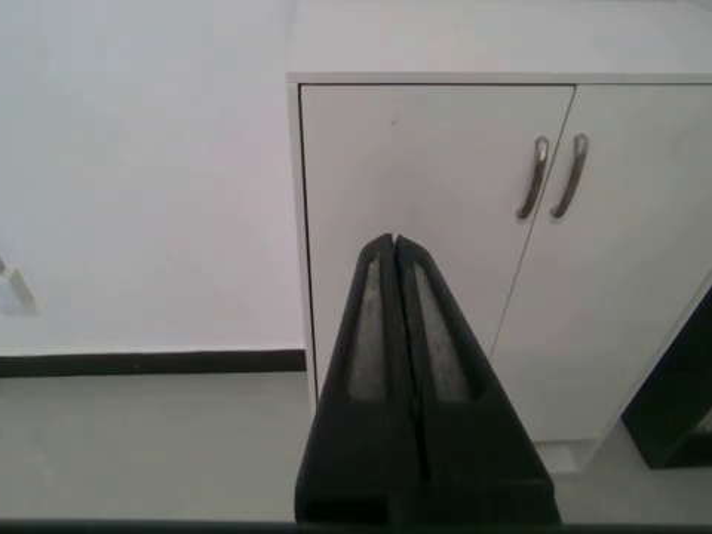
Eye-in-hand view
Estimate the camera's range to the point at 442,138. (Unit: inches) 15.8 in
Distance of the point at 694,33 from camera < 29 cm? no
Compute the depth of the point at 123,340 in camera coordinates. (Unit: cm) 90.7 cm
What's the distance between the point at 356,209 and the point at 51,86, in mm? 452 mm
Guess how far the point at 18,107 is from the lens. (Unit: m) 0.620 m
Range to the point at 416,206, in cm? 44.4 cm
